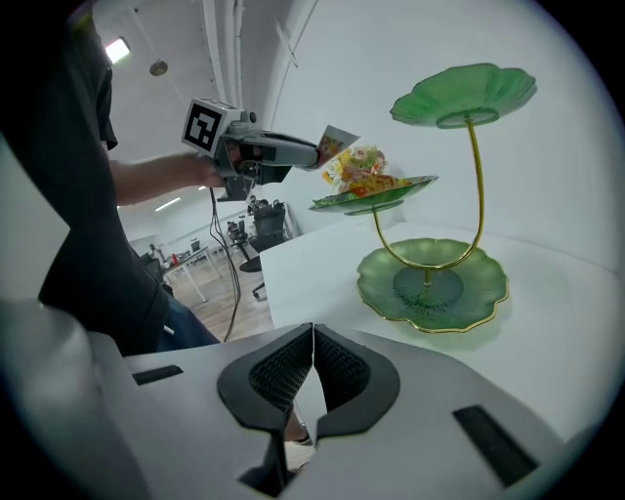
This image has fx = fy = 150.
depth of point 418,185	5.0 in
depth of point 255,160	7.1 in
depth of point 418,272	9.8 in
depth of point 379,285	9.5 in
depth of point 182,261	76.2 in
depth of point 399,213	23.7 in
